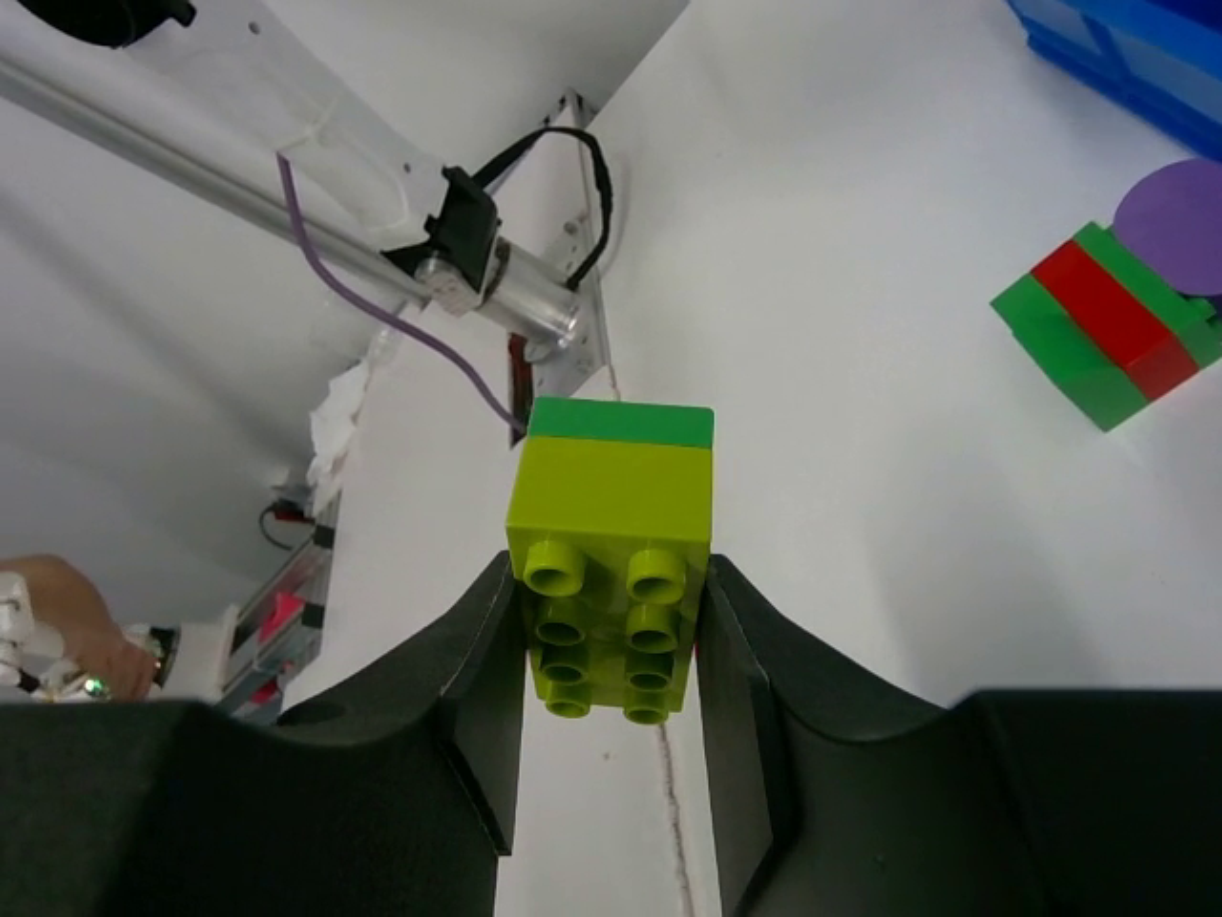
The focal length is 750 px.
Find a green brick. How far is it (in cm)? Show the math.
Pixel: (569, 419)
Edge pixels: (532, 416), (713, 428)
Apparent span = sqrt((713 - 532)^2 + (428 - 416)^2) = 181 px
Physical span ≈ 3.1 cm
Depth = focal length * physical span / apparent span = 750 * 3.1 / 181 = 12.8 cm
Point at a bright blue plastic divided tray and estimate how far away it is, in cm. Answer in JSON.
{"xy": [1148, 52], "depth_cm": 25.2}
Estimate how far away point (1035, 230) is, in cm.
34.5
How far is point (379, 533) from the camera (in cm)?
82.8
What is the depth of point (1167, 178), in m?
0.277
